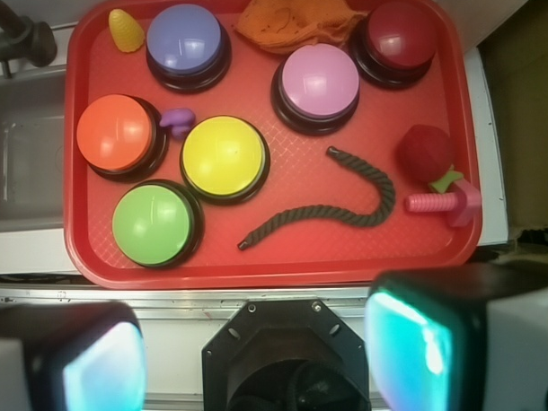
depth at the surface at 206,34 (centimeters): 29
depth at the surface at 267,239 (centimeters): 30
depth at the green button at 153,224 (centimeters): 25
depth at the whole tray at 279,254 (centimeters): 30
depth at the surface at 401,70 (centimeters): 30
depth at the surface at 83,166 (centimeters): 30
